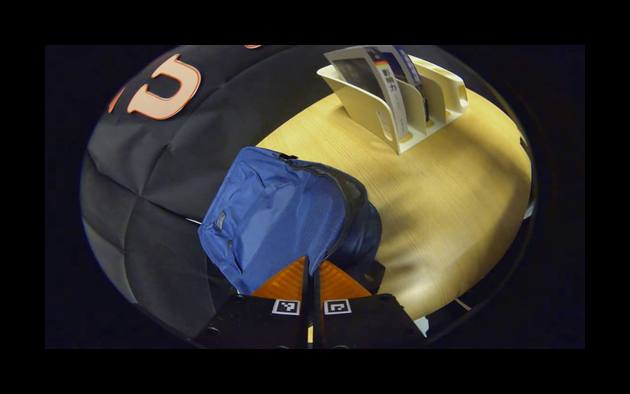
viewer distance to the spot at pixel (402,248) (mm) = 196
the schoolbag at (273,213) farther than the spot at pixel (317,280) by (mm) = 150
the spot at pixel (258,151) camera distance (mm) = 320
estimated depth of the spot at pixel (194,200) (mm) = 572
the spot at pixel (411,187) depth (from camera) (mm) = 232
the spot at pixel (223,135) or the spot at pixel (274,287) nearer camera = spot at pixel (274,287)
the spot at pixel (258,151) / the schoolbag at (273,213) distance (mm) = 179
